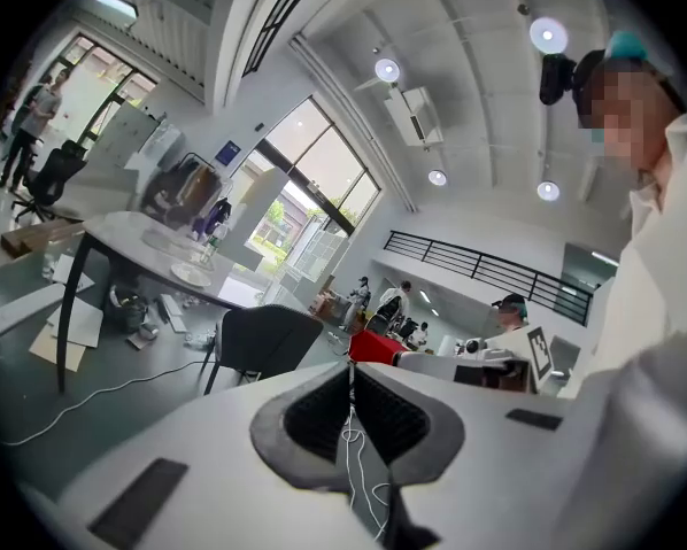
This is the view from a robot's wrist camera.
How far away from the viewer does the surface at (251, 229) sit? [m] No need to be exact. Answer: Approximately 2.2 m.
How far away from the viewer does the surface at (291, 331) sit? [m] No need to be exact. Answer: Approximately 0.7 m.
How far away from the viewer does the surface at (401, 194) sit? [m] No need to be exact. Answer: Approximately 5.5 m.
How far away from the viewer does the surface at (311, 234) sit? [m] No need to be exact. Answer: Approximately 4.6 m.
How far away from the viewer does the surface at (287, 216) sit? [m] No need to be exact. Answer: Approximately 4.4 m.
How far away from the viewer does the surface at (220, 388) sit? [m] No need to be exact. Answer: Approximately 1.0 m.
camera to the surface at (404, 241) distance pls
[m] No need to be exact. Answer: Approximately 5.6 m.
